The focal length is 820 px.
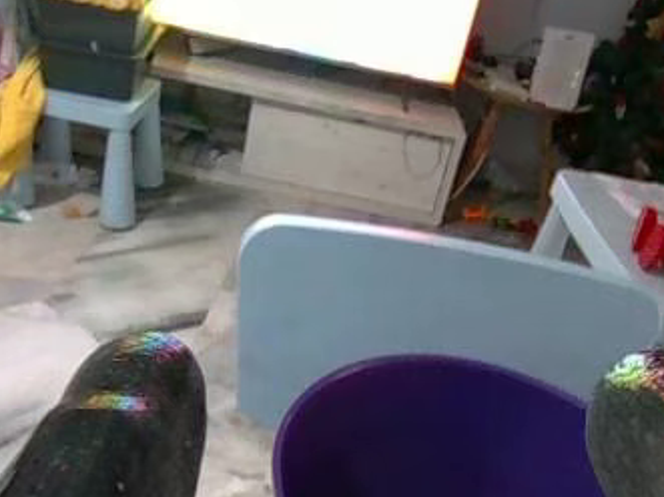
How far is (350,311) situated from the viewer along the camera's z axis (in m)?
0.698

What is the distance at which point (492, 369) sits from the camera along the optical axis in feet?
2.012

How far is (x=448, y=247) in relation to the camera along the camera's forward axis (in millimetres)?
687

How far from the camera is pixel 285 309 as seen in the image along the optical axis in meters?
0.695

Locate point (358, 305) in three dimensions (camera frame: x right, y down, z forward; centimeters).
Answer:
(2.3, 4.9, 69.7)

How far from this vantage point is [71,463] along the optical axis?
0.067m

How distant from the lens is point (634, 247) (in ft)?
3.975

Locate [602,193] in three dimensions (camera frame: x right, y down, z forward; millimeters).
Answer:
(477, -96, 1434)

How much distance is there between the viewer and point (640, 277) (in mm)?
1148

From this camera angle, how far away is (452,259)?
0.688 m

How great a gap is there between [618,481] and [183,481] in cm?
5.1

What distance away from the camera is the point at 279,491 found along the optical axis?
47.1 centimetres

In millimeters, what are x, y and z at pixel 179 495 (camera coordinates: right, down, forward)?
(-16, 26, 86)
